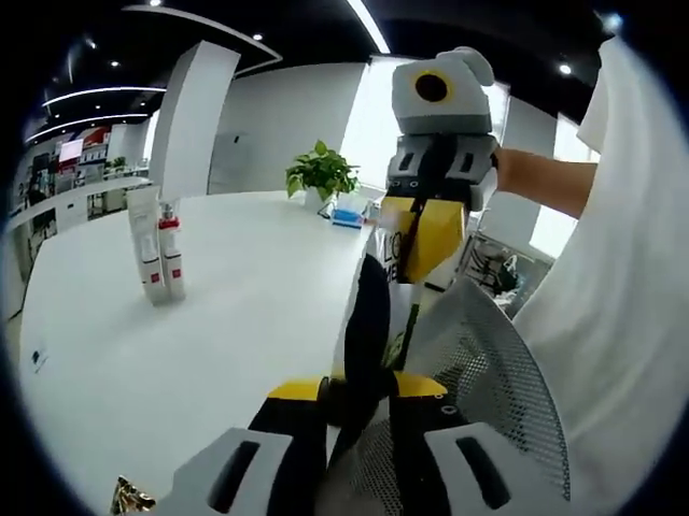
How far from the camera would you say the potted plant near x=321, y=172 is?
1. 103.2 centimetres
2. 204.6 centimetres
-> 1.
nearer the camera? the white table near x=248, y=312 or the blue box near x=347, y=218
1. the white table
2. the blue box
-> 1.
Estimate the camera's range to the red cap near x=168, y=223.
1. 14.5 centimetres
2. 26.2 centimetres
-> 2.
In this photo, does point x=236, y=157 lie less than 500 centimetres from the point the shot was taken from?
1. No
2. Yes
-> 2.
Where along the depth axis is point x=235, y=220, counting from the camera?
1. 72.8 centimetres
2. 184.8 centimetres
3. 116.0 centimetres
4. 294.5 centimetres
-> 1.
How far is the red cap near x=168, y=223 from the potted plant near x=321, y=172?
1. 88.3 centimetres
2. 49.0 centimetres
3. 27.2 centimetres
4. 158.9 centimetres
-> 1.
